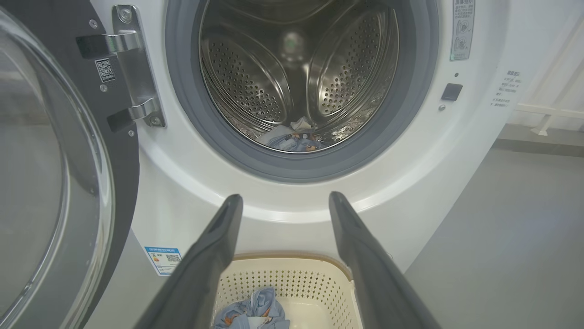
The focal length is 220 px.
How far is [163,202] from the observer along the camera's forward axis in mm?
364

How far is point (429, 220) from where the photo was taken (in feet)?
1.304

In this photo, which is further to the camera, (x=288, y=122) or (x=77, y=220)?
(x=288, y=122)

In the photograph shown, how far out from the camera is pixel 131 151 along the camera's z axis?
0.845 feet

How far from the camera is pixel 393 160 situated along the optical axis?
1.141ft

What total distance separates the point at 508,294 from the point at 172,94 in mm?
809

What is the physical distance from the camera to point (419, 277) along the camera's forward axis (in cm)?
52.8

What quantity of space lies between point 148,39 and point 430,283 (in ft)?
2.318

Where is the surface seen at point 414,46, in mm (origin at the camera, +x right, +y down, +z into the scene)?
(144, -132, 258)

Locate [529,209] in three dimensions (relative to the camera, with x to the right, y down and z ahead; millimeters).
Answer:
(842, 175, 755)

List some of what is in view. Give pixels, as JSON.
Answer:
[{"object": "perforated steel drum", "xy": [255, 78]}, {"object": "washing machine door", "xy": [54, 183]}]

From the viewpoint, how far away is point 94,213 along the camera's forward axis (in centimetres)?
18.2

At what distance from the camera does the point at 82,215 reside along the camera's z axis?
18.7 centimetres

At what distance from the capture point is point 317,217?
1.303ft

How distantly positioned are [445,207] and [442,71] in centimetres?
23.2

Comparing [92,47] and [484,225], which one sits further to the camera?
[484,225]

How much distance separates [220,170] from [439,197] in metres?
0.361
